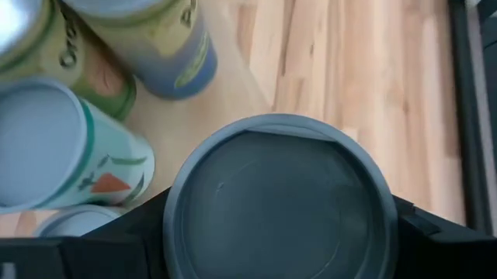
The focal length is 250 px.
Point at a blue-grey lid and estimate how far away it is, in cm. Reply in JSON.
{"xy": [280, 212], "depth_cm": 8.0}
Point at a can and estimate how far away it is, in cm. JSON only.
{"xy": [47, 49], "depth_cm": 12.2}
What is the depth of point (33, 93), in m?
0.122
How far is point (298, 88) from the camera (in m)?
0.377
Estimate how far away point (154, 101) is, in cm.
20.6
